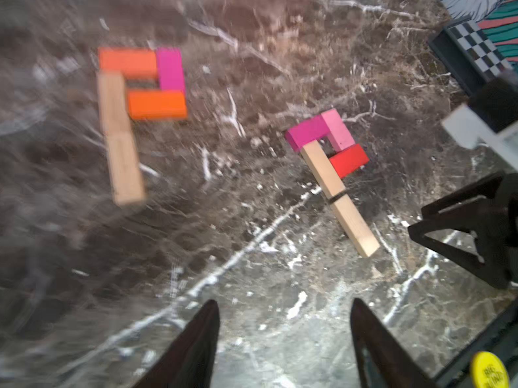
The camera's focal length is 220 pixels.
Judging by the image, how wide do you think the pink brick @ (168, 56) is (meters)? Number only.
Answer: 0.029
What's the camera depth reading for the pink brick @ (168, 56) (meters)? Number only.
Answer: 0.284
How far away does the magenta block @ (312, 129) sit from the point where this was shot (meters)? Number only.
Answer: 0.314
